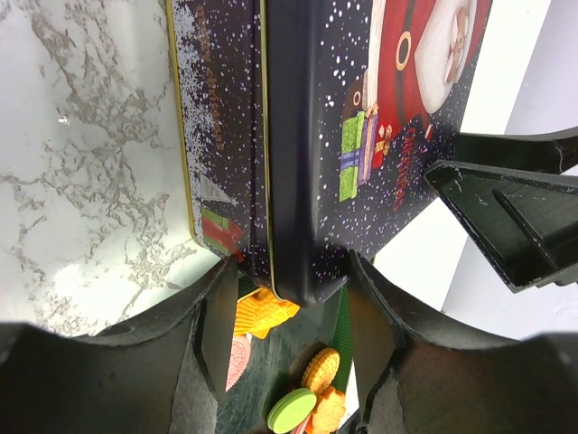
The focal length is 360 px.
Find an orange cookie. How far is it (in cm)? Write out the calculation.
Location: (320, 374)
Opposite edges: (311, 389), (333, 349)
Apparent size = sqrt((333 - 311)^2 + (389 - 349)^2) = 46 px
Physical size ≈ 3.9 cm
Distance = focal length * physical size / apparent size = 360 * 3.9 / 46 = 30.5 cm
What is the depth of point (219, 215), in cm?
14.4
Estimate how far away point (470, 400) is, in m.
0.050
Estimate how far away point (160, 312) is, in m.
0.087
